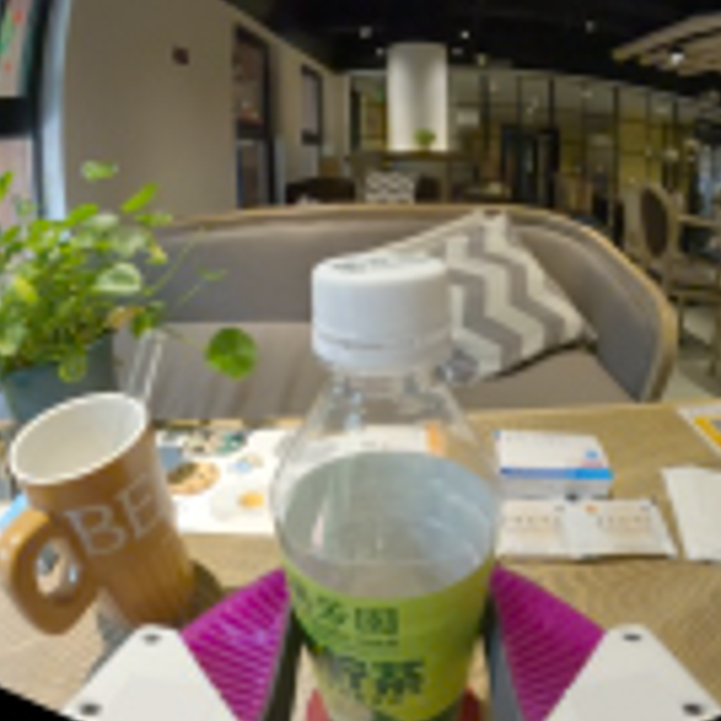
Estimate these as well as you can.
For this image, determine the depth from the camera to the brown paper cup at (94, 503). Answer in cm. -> Maybe 19.1 cm.
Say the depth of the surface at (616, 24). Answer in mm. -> It's about 3420 mm away.
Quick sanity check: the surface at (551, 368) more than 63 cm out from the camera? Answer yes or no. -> yes
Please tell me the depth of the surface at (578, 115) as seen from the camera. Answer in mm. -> Maybe 5029 mm.
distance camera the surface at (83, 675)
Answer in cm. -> Approximately 19.5 cm.
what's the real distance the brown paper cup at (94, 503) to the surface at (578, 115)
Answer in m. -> Roughly 6.531 m in a straight line.
